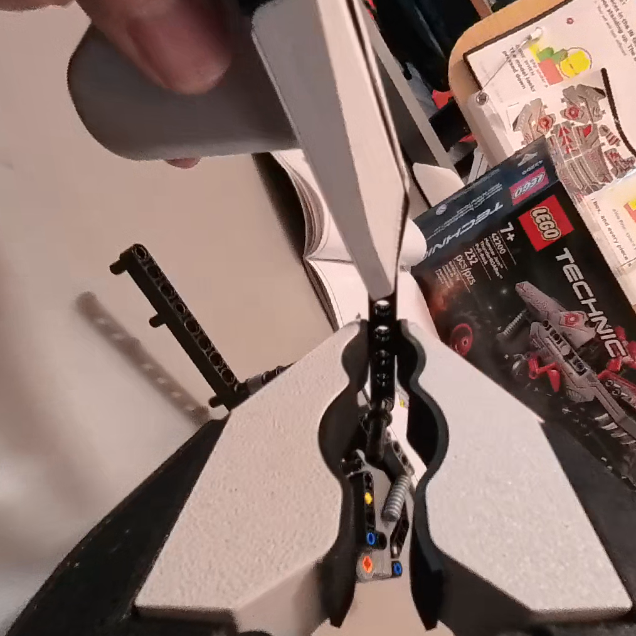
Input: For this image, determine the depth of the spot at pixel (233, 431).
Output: Approximately 3.7 inches
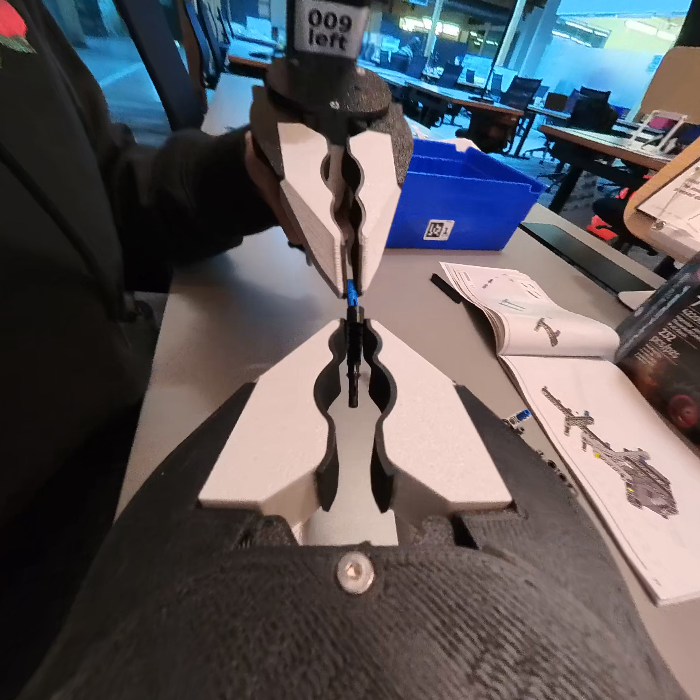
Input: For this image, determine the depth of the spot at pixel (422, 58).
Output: Approximately 178.4 inches
